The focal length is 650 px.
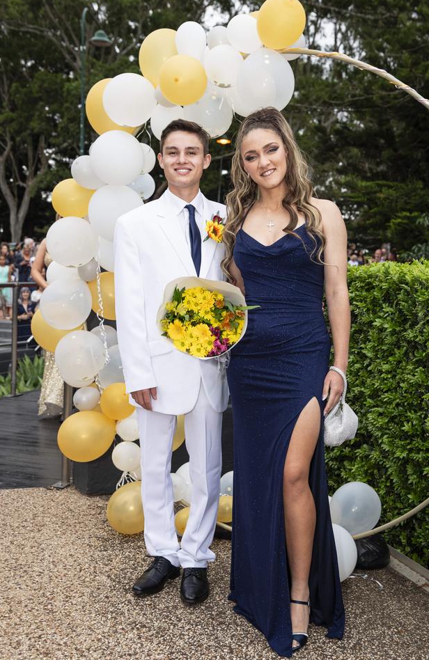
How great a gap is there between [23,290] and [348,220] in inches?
431

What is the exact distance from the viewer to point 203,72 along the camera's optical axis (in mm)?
3428

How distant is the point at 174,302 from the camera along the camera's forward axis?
9.61ft

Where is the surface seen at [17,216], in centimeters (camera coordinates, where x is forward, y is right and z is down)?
(2864, -873, -501)

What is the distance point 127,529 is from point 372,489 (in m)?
1.43

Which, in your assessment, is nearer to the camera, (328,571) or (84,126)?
(328,571)

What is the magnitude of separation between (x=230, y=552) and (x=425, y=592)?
1091 millimetres

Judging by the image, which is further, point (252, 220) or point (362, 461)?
point (362, 461)

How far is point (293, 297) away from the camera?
2.87 m

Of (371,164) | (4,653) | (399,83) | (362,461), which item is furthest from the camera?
(371,164)

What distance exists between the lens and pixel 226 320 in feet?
9.50

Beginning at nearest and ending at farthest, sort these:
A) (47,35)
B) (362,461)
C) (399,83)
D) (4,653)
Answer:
(4,653) < (399,83) < (362,461) < (47,35)

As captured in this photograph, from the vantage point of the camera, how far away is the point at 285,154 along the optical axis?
2.96 m

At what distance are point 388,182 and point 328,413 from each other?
1250 cm

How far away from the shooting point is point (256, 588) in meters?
2.85

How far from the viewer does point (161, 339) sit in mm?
3119

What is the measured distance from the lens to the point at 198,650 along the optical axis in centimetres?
271

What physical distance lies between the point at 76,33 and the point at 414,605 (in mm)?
24063

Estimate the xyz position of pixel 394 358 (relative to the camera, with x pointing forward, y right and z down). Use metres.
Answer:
(3.76, 1.05, 0.17)

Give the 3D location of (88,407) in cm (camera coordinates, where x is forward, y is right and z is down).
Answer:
(410, -80, 49)

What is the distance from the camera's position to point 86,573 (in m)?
3.43

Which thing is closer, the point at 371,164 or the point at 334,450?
the point at 334,450

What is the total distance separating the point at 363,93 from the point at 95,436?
1275 cm
